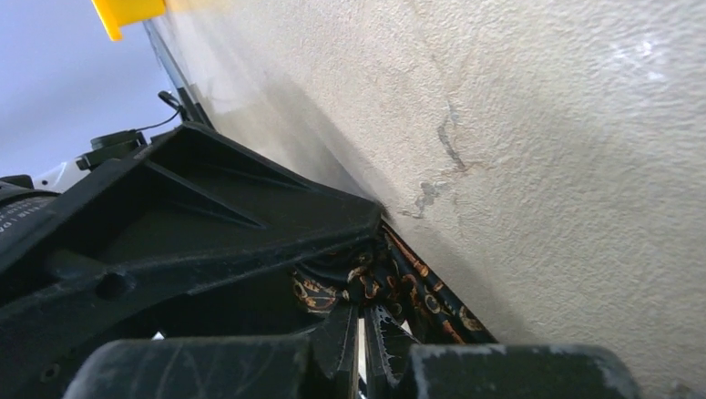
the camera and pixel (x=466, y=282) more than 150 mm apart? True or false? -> False
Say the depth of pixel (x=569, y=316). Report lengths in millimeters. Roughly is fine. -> 79 mm
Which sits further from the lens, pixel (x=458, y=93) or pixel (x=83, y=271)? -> Pixel (x=83, y=271)
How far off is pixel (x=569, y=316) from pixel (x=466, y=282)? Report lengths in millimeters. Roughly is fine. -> 33 mm
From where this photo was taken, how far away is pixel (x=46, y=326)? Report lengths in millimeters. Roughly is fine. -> 102 mm
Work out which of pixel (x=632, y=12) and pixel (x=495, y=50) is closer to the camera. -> Pixel (x=632, y=12)
